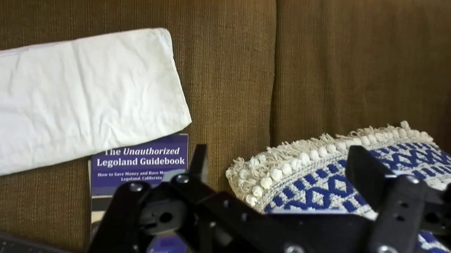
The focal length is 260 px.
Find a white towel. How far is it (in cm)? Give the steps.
Location: (93, 97)
Opposite edges: (74, 40), (96, 152)
Size in the image = sqrt((96 - 74)^2 + (152 - 40)^2) = 114 px
Real size: about 18.1 cm
Distance = focal length * real size / size in the image = 260 * 18.1 / 114 = 41.3 cm
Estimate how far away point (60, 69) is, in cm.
40.7
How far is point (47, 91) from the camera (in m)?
0.404
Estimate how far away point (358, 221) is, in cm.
9.1
